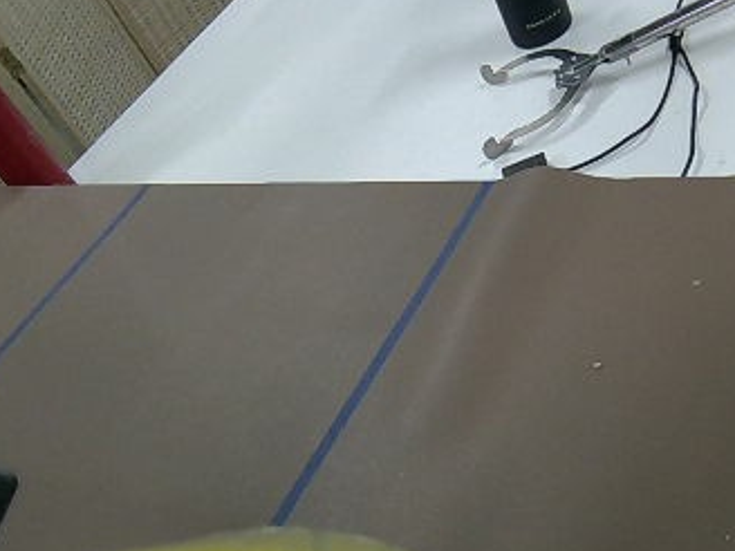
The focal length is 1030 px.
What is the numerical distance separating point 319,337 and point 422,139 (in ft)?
1.31

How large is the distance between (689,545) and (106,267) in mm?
632

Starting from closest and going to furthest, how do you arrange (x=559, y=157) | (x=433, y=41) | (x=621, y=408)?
1. (x=621, y=408)
2. (x=559, y=157)
3. (x=433, y=41)

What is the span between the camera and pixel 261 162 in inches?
47.40

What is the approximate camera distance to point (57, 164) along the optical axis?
127.1 cm

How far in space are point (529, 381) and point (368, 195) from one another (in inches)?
11.28

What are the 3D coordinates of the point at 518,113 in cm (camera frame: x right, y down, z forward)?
(15.2, -16.2, 103.6)

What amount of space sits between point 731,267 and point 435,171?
0.46 metres

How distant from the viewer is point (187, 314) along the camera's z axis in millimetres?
843

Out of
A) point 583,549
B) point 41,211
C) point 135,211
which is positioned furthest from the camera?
point 41,211

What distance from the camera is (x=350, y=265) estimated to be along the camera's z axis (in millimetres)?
788

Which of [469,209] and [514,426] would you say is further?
[469,209]

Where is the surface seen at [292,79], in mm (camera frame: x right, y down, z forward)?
(-92, -245, 1332)

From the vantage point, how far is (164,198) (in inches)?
39.85

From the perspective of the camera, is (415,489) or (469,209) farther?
(469,209)

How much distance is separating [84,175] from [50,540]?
774mm

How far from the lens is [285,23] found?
1480 mm

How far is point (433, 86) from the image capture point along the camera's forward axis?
45.58 inches

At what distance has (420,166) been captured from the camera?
1044 mm

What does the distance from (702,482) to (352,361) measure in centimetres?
27.1

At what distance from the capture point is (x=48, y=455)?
785mm

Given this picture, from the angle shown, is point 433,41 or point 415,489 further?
point 433,41

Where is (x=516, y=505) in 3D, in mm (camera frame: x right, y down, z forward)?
(80, 124, 549)
